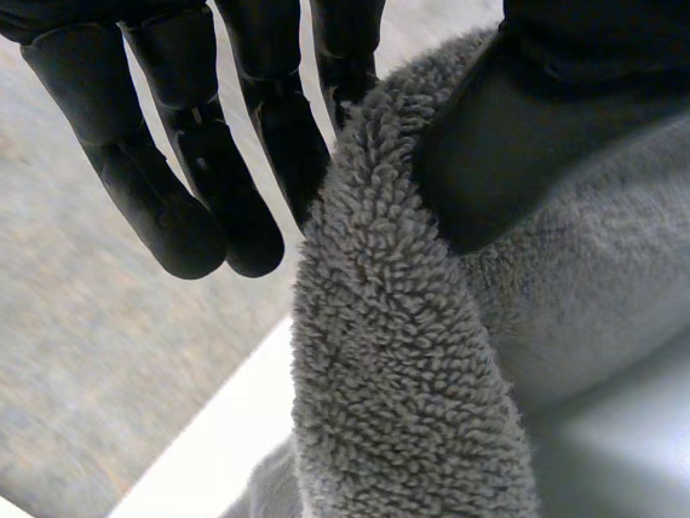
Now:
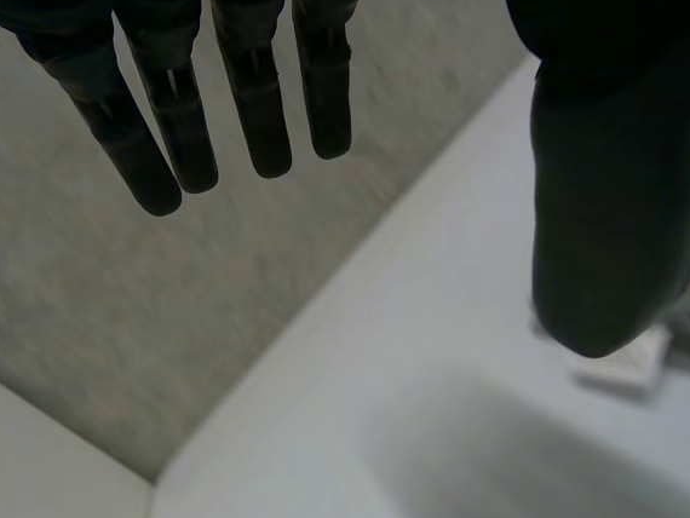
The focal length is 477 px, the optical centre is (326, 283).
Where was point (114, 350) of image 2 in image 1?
[43, 388]
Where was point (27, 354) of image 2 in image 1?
out of view
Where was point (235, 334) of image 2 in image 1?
[185, 371]
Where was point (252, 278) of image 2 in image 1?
[206, 309]
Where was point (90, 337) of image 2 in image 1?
[15, 373]
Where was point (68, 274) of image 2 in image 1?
out of view
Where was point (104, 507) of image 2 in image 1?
out of view
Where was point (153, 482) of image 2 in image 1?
out of view
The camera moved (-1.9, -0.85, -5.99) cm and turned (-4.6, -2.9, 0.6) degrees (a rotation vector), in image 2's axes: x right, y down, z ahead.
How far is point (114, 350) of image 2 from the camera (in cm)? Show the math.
Same point in image 1: (43, 388)
Lens distortion: small
Without the rotation = (43, 388) rotated by (4.6, 2.9, -0.6) degrees = (79, 349)
Parallax in x = 79 - 114 = -35 px
Pixels from centre = 79 - 326 = -247 px
Depth = (focal length × move right - pixels from centre × move ahead) / parallax = (477 × (-1.9) - (-247) × (-5.99)) / (-35) = (-906.3 - 1479.53) / (-35) = -2385.83 / (-35) = 68.2 cm
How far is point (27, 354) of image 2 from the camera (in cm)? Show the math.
Same point in image 1: out of view, so can't triangulate
Depth by eye ≈ 65.3 cm
